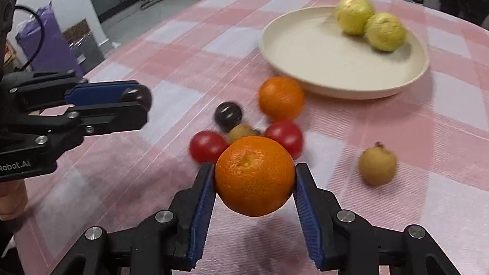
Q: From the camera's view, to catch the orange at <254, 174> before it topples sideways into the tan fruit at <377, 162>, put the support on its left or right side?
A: right
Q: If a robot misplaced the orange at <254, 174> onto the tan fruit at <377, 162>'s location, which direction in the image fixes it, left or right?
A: left
